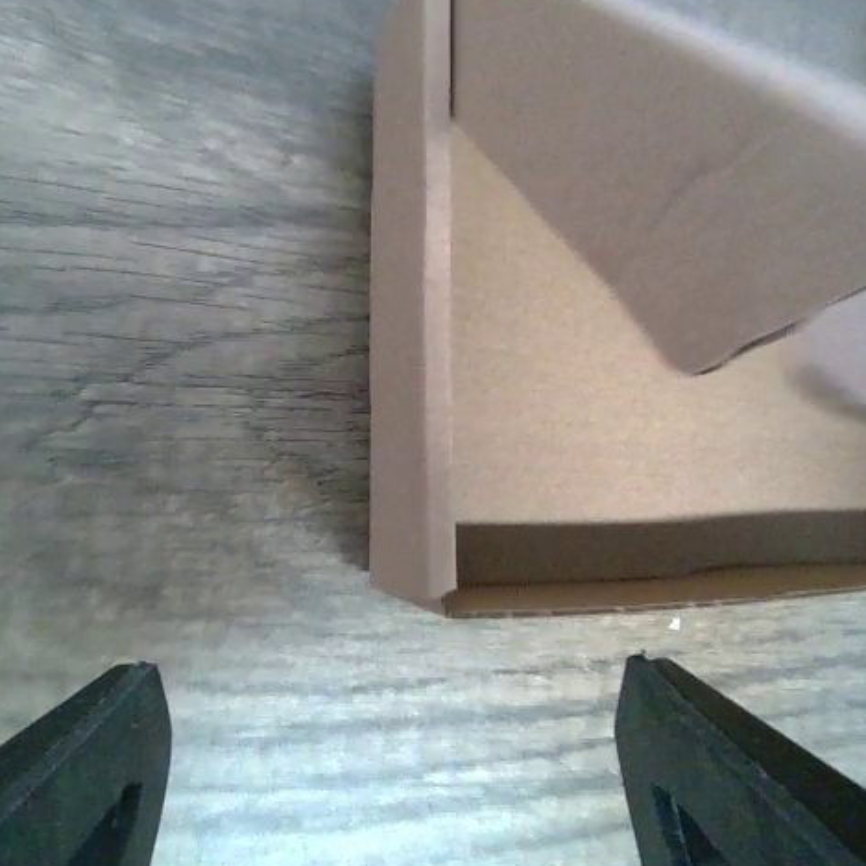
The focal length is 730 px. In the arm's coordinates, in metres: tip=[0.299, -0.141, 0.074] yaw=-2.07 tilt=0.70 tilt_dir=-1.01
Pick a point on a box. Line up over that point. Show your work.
Box: at (560, 466)
Spot straight below the gripper: (280, 650)
Gap right in the picture ≈ 0.071 m
Gap up in the picture ≈ 0.042 m
Picture right, in the arm's axes = (cos(yaw), sin(yaw)) = (cos(-2.07), sin(-2.07)) = (-0.479, -0.878)
Picture up, in the arm's axes = (-sin(yaw), cos(yaw)) = (0.878, -0.479)
Move = gap right * picture right + gap up * picture up = 0.071 * (-0.479, -0.878) + 0.042 * (0.878, -0.479) = (0.003, -0.082) m
Target = tip + move = (0.299, -0.141) + (0.003, -0.082) = (0.302, -0.223) m
Distance to move = sqrt(0.003^2 + (-0.082)^2) = 0.082 m
Lined up already (within 0.02 m)? 0.082 >= 0.02, so no
